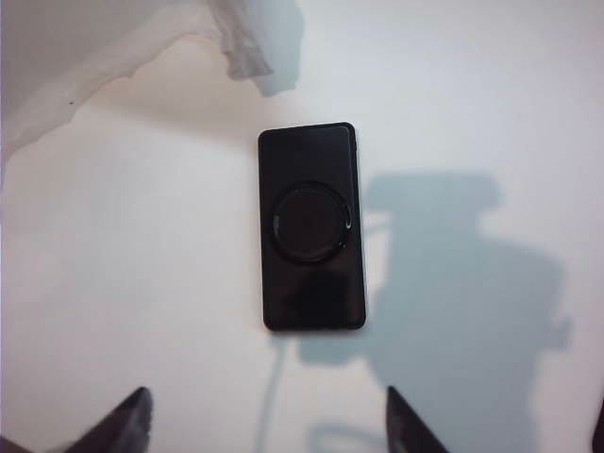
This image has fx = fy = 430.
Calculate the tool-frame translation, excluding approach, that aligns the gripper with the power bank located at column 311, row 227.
In the gripper frame, pointing the fingers straight at the power bank located at column 311, row 227 calls for a shift of 0.8 centimetres to the right and 7.1 centimetres down.
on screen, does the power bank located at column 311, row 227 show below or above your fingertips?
The power bank located at column 311, row 227 appears above the fingertips in the frame.
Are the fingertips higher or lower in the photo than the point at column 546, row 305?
The fingertips are lower in the photo.
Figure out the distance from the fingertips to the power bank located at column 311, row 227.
The fingertips are 19.7 centimetres from the power bank located at column 311, row 227.
